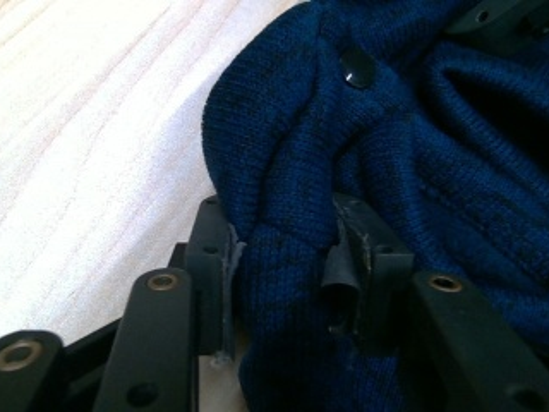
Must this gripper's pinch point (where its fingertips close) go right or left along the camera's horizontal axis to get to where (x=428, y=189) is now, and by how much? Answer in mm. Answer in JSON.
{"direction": "right", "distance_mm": 38}

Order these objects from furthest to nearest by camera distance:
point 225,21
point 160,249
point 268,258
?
point 225,21 → point 160,249 → point 268,258

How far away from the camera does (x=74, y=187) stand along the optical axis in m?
0.11

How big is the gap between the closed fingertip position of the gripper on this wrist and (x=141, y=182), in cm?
4.6

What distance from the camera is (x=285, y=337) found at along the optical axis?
0.08m

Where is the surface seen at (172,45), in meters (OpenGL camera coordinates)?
(-0.036, 0.056, -0.127)

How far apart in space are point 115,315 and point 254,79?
0.08m

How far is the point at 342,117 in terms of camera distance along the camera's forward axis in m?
0.10

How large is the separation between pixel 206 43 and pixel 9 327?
0.357ft

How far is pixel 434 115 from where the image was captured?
4.27 inches

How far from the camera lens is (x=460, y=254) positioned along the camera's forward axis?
0.323 feet

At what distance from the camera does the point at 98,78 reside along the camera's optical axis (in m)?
0.12

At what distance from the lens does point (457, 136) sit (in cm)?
10.4

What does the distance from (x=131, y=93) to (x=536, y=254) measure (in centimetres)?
13.2

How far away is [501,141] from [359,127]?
0.134ft

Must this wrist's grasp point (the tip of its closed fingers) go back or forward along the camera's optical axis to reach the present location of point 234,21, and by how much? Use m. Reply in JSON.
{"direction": "forward", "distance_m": 0.020}

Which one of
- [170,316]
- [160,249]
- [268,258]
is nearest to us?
[170,316]

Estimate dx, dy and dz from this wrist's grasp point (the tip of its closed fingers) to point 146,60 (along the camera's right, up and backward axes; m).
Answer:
(-0.045, 0.057, -0.010)

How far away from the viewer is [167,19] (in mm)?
129

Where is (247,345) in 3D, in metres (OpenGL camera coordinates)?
(-0.007, -0.035, -0.093)

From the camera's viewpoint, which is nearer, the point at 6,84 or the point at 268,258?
the point at 268,258

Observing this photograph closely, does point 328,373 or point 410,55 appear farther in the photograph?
point 410,55

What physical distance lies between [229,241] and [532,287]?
0.08 metres

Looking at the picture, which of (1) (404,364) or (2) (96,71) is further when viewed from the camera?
(2) (96,71)

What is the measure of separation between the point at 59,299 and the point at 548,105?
143 millimetres

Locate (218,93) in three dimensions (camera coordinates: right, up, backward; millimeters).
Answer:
(-13, 26, -87)

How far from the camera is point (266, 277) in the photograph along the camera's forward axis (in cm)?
8.3
